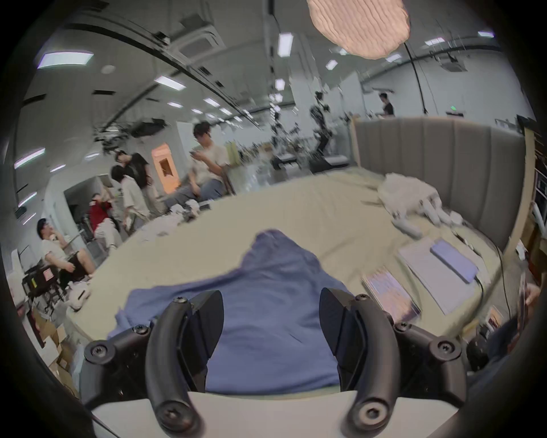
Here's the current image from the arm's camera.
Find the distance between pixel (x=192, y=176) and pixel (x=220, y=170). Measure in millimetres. About 318 millimetres, straight-line.
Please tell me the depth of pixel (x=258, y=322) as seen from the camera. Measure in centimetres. Approximately 28.5 centimetres.
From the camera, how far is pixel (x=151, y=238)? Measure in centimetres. Roughly 83.4 centimetres from the viewpoint.
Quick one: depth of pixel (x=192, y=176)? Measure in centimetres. 158.1 centimetres.
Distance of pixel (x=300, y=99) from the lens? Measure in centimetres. Maybe 475.4 centimetres.
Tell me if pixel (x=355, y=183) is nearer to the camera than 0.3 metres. nope
